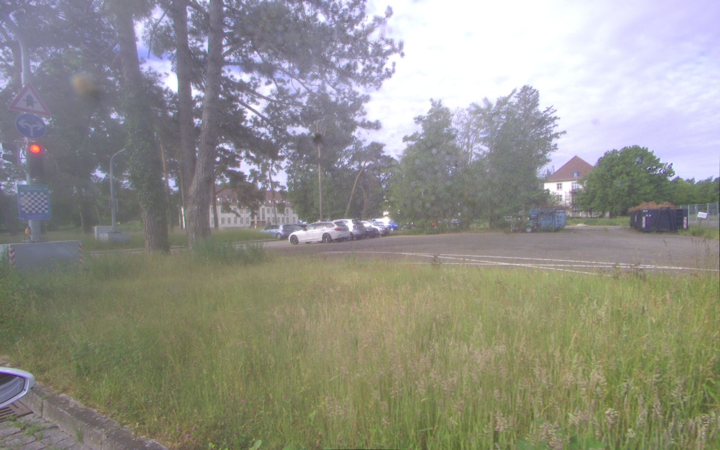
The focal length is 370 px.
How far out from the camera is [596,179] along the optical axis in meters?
66.9

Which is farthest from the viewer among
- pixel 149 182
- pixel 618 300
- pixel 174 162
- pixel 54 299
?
pixel 174 162

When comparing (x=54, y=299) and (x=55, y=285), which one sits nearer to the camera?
(x=54, y=299)

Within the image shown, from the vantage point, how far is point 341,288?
20.1 ft

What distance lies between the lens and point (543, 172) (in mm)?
28206

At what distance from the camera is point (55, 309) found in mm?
5386

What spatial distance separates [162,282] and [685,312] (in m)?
8.24

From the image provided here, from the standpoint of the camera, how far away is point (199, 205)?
12.2m

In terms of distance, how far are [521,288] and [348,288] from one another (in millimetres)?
2493

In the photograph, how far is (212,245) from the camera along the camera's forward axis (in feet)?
31.7

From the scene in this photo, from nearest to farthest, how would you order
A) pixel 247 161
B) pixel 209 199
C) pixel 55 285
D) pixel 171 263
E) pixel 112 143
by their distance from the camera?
pixel 55 285, pixel 171 263, pixel 209 199, pixel 112 143, pixel 247 161

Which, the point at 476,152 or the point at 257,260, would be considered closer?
the point at 257,260

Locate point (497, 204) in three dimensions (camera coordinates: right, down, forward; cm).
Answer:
(1071, -203, 2885)

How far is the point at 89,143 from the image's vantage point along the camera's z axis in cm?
3317

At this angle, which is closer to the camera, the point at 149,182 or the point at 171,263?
the point at 171,263

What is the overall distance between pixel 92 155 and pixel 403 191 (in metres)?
27.5

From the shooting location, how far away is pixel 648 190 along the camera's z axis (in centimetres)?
7490

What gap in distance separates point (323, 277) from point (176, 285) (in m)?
2.64

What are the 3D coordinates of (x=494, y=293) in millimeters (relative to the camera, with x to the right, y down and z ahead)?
(1848, 811, 5061)

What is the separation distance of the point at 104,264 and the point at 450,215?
1016 inches

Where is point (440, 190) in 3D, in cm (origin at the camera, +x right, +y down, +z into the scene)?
(602, -303, 2786)

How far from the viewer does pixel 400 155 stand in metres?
28.2

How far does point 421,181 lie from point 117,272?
24.9 m
